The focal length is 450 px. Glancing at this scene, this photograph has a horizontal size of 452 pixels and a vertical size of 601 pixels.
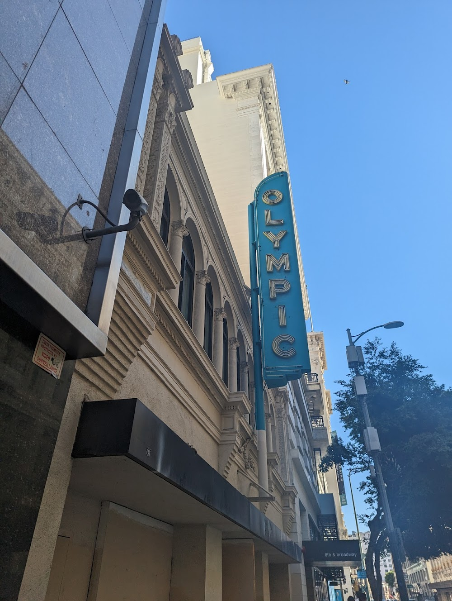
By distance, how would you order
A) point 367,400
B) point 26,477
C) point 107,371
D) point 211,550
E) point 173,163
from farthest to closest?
point 367,400, point 173,163, point 211,550, point 107,371, point 26,477

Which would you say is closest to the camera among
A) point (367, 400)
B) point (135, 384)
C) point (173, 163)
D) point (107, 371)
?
point (107, 371)

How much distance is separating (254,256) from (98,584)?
11.7 meters

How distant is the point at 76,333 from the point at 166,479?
1940 millimetres

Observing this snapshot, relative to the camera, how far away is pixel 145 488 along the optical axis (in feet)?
18.4

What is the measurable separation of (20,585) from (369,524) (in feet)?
73.7

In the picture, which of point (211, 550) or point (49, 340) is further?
point (211, 550)

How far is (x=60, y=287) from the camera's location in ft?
14.8

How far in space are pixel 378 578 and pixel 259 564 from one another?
35.8ft

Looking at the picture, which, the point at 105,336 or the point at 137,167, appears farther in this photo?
the point at 137,167

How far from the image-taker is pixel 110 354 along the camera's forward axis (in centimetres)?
573

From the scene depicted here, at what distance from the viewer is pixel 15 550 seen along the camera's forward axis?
3.51 m

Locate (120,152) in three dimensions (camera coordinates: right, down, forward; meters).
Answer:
(-1.46, -2.04, 6.20)

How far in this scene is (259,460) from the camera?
13039 millimetres

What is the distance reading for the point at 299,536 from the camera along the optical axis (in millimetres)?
21984

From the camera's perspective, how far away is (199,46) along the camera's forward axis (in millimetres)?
39844

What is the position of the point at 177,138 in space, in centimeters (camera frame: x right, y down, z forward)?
(-112, -375, 1045)

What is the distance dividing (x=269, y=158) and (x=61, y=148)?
32.1 meters

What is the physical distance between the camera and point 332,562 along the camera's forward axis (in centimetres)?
2233

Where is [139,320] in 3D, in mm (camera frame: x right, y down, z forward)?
(-1191, 278, 6230)

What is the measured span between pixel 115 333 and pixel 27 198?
7.41 ft

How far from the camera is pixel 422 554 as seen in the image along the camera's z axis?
2330cm

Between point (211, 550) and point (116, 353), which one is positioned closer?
point (116, 353)
